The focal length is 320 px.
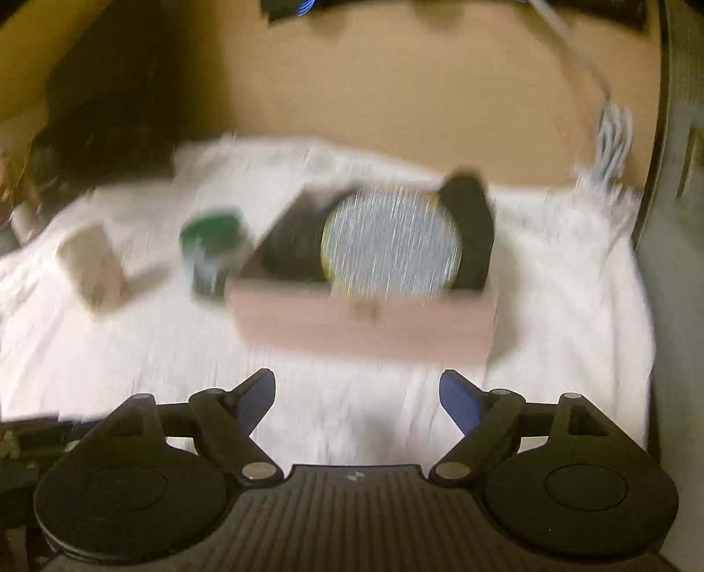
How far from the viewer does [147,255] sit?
1.259 feet

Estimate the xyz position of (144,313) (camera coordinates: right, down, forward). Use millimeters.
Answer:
(-242, 23, 307)

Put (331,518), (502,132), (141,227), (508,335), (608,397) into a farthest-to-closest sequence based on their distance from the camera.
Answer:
(141,227) > (502,132) > (508,335) > (608,397) > (331,518)

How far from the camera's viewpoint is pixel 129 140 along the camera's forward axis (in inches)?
17.15

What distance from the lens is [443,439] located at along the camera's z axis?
0.648 ft

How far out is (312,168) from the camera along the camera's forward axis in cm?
41.2

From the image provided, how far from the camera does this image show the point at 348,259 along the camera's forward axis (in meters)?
0.258

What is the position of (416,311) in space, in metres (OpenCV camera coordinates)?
(0.038, 0.012, 0.212)

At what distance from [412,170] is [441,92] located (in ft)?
0.366

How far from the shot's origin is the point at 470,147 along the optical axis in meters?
0.356

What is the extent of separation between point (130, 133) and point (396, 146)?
1.557ft

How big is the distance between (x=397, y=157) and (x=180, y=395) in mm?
374

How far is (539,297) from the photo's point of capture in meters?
0.285

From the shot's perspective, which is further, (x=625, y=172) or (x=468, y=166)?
(x=468, y=166)

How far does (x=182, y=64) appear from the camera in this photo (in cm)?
43.3

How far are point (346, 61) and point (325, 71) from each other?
0.116 feet

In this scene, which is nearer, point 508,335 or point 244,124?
point 508,335

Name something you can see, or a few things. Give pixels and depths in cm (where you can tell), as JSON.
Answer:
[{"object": "green-lidded glass jar", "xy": [211, 255]}, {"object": "pink box", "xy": [365, 321], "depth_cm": 22.1}, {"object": "coiled white cable", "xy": [614, 137]}, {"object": "white cloth", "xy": [154, 352], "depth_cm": 26.4}, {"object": "flower label", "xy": [90, 264], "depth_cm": 27.2}]
